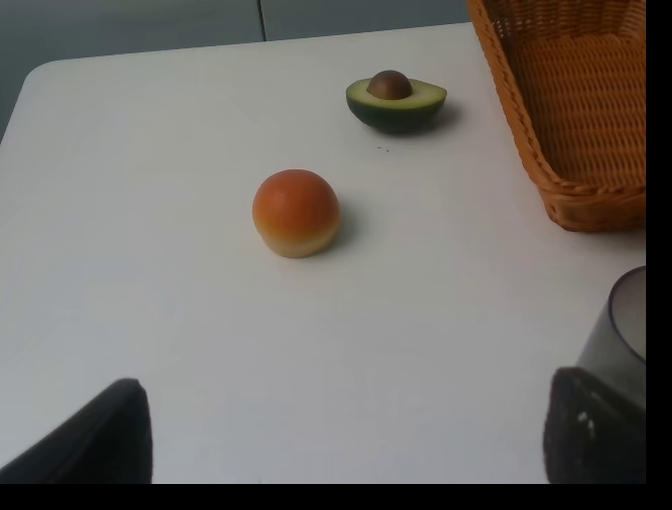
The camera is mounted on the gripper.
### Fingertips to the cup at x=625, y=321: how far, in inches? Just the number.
10

